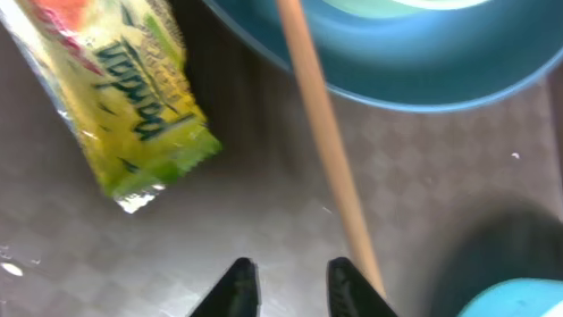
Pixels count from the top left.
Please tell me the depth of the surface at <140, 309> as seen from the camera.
152 mm.
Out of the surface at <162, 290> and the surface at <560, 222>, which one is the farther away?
The surface at <560, 222>.
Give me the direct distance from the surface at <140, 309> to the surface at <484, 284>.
168 mm.
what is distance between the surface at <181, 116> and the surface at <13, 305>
95 mm.
